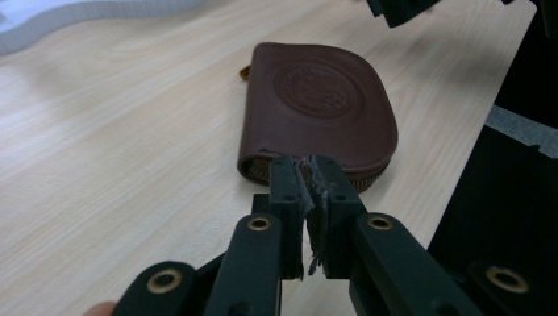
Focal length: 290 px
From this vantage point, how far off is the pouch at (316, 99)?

Looks like 16.3 cm.

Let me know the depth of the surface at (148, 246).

The depth is 13.1 cm.

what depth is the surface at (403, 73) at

Roughly 23.7 cm.

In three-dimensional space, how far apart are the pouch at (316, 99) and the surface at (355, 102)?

About 2.3 cm, straight-line.

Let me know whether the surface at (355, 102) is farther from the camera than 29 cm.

no

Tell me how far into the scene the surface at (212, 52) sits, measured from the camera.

About 23.2 cm.

